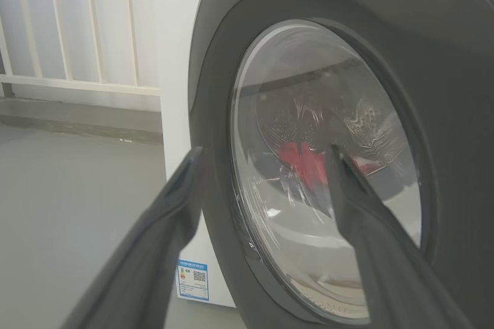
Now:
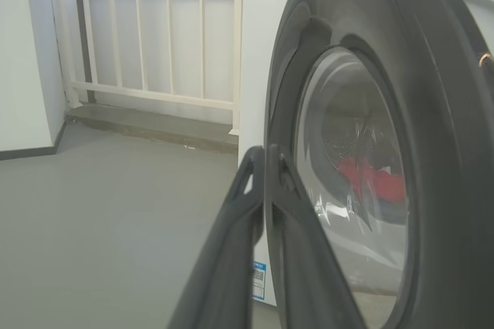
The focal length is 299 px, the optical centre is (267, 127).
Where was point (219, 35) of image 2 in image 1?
[149, 16]
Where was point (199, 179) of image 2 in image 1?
[137, 175]
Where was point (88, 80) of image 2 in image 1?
[1, 72]
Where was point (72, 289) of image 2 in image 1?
out of view
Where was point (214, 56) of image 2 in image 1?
[146, 40]
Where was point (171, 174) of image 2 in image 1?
[105, 172]
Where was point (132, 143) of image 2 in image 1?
[60, 140]
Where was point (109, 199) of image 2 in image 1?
[30, 206]
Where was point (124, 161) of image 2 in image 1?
[49, 161]
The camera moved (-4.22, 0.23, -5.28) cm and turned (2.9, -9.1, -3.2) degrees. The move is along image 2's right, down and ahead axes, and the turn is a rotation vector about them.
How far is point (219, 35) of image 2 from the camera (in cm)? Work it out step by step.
Same point in image 1: (149, 16)
Lens distortion: small
With the camera's turn undone = (149, 16) rotated by (-2.9, 9.1, 3.2) degrees = (208, 33)
Shift in x = 208 - 219 = -11 px
Pixels from centre = 208 - 267 = -59 px
Depth = (focal length · move right - pixels from centre · move ahead) / shift = (299 · (-4.22) - (-59) · (-5.28)) / (-11) = (-1261.78 - 311.52) / (-11) = -1573.3 / (-11) = 143.0 cm
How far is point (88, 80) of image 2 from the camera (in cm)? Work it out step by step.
Same point in image 1: (1, 72)
Lens distortion: too large to triangulate
Estimated depth ≈ 176.4 cm
